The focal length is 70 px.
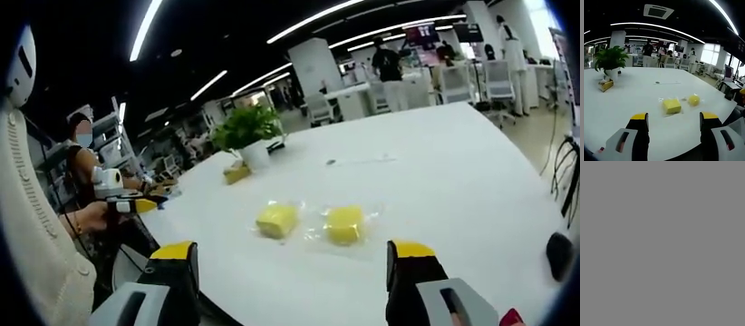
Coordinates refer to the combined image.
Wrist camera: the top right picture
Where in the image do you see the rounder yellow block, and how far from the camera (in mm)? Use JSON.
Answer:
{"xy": [693, 99], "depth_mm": 429}

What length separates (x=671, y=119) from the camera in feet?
1.036

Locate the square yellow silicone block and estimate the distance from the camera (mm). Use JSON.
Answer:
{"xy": [672, 106], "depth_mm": 352}

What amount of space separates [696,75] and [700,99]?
4.148 m

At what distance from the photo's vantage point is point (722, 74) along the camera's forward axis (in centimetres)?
344.9

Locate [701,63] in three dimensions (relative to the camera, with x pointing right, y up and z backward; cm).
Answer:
(264.6, 120.8, -449.0)

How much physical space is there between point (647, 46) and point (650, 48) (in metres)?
0.171

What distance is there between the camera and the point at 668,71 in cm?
109.4

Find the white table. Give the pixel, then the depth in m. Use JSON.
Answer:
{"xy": [616, 100], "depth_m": 0.357}

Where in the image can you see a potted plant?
(610, 61)

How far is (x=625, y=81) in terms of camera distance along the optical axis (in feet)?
1.971

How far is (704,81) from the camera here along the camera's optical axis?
11.191ft

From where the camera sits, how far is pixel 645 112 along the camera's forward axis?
0.338 metres

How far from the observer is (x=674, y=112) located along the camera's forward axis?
1.183ft

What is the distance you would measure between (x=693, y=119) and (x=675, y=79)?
56.8 centimetres

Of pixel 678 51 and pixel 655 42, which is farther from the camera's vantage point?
pixel 655 42

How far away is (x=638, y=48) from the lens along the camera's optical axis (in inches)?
193.56

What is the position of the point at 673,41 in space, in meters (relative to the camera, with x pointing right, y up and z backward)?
(0.786, 3.979, -6.365)

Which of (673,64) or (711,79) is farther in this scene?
(711,79)

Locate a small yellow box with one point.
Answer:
(606, 86)

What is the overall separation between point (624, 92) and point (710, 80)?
442.0 cm
